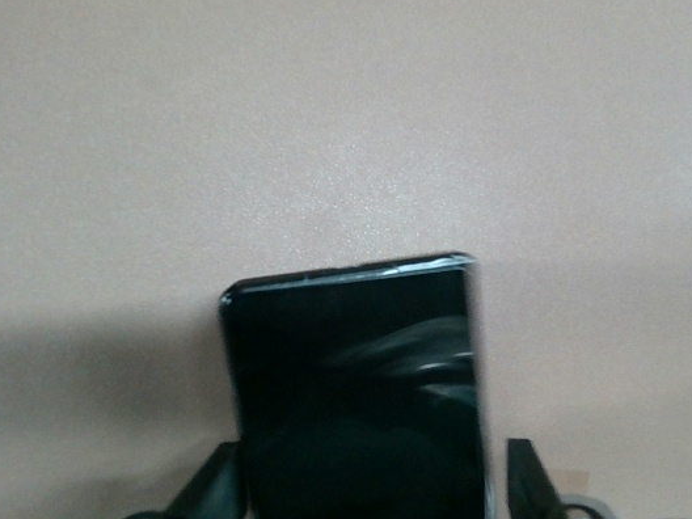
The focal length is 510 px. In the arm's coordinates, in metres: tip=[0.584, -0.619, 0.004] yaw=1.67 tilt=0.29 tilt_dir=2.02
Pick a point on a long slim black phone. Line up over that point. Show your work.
Long slim black phone: at (361, 417)
Spot straight below the gripper: (378, 455)
Error right in the picture ≈ -0.009 m
Error up in the picture ≈ 0.019 m
Picture right, in the arm's axes = (cos(yaw), sin(yaw)) = (cos(1.67), sin(1.67)) = (-0.099, 0.995)
Picture up, in the arm's axes = (-sin(yaw), cos(yaw)) = (-0.995, -0.099)
Move = error right * picture right + error up * picture up = -0.009 * (-0.099, 0.995) + 0.019 * (-0.995, -0.099) = (-0.018, -0.011) m
Goal = tip + move = (0.584, -0.619) + (-0.018, -0.011) = (0.566, -0.630) m
Distance to move = sqrt((-0.018)^2 + (-0.011)^2) = 0.021 m
Lined up already (within 0.02 m)? 0.021 >= 0.02, so no
